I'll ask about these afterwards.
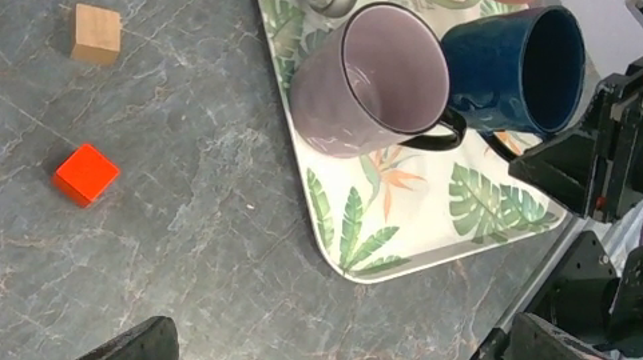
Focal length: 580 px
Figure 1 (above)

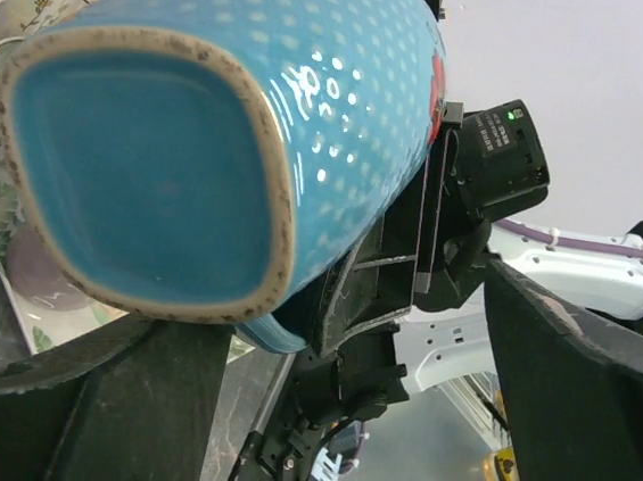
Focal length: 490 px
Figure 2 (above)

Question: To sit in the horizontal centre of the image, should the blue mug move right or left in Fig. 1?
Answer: Left

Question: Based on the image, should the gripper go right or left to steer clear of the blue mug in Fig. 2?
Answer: Right

